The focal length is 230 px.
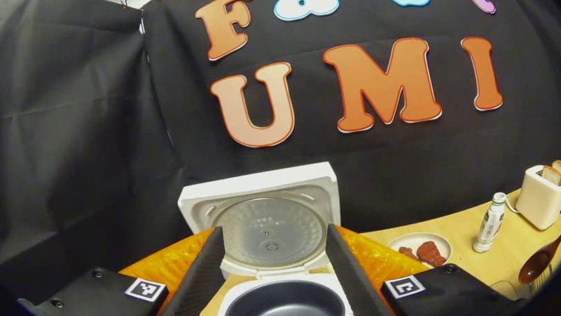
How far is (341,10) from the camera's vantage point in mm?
579

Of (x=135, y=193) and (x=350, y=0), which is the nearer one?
(x=350, y=0)

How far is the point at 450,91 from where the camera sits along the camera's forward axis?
1.686ft

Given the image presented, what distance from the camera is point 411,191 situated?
2.078 ft

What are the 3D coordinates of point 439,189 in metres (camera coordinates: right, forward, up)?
(0.535, 0.600, -0.130)

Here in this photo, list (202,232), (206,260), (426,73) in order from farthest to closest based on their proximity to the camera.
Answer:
(426,73), (202,232), (206,260)

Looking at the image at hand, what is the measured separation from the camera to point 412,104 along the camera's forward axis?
1.875ft

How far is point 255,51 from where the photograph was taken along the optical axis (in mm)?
744

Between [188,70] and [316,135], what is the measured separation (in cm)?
67.8

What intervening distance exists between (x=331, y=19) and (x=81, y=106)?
95.5cm

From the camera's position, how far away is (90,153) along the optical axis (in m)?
0.548

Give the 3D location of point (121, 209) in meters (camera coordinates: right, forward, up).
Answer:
(-0.572, 0.639, -0.230)

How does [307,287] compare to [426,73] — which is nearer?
[307,287]

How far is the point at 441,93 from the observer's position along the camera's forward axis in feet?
1.732

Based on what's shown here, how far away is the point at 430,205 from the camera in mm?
624

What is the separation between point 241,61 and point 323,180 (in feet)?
2.321

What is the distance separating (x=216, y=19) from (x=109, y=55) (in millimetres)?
527
